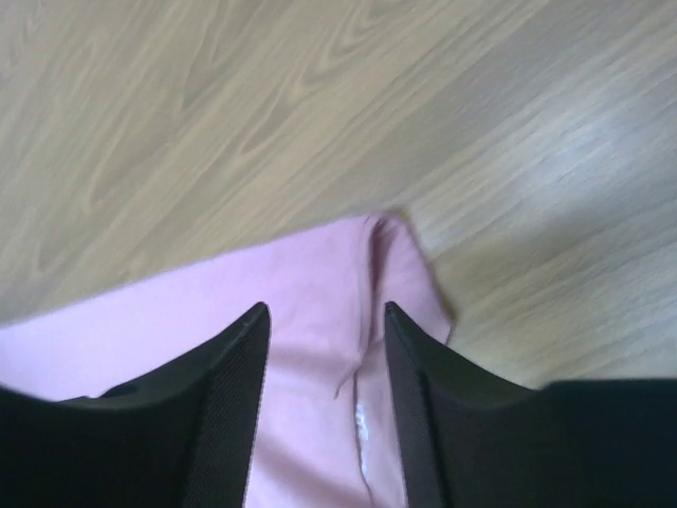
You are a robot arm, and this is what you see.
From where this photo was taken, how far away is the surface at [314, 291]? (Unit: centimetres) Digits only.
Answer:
24.7
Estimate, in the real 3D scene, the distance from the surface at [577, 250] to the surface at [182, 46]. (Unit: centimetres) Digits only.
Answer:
27.4
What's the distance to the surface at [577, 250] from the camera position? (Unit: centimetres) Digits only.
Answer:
18.2
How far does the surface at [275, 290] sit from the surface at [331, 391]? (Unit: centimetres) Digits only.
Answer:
7.0
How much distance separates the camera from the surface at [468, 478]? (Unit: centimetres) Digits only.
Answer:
6.0
